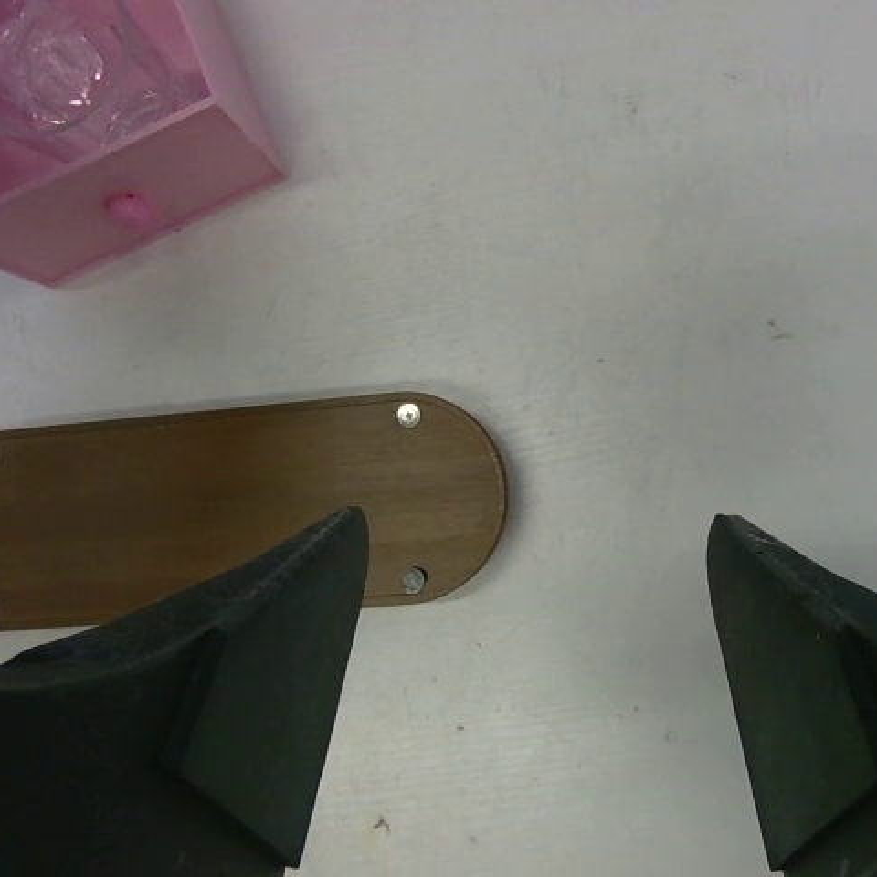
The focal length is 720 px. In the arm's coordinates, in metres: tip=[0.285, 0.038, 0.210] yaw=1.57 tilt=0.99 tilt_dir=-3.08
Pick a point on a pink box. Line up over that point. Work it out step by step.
Pink box: at (46, 220)
Where the gripper would land: (580, 526)
Gap right in the picture: about -0.251 m
Gap up in the picture: about 0.144 m
Picture right, in the arm's axes = (cos(yaw), sin(yaw)) = (cos(1.57), sin(1.57)) = (0.001, 1.000)
Picture up, in the arm's axes = (-sin(yaw), cos(yaw)) = (-1.000, 0.001)
Move = gap right * picture right + gap up * picture up = -0.251 * (0.001, 1.000) + 0.144 * (-1.000, 0.001) = (-0.144, -0.251) m
New position = tip + move = (0.285, 0.038) + (-0.144, -0.251) = (0.141, -0.213) m
Distance to move = sqrt((-0.144)^2 + (-0.251)^2) = 0.289 m
Lined up before moving (within 0.02 m)? 0.289 >= 0.02, so no
